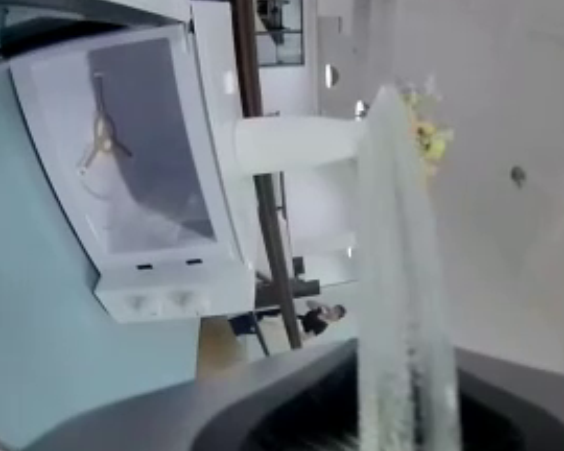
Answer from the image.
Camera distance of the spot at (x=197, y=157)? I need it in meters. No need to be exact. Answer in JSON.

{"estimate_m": 0.38}

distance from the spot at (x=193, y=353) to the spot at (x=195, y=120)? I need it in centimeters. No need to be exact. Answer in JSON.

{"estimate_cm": 78}

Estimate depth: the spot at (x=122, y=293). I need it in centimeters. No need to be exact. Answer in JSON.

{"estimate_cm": 48}

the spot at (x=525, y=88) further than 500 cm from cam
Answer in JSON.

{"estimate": false}

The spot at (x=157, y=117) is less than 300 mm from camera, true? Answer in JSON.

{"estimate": false}

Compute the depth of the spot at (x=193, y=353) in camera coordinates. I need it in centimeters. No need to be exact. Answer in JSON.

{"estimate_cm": 93}

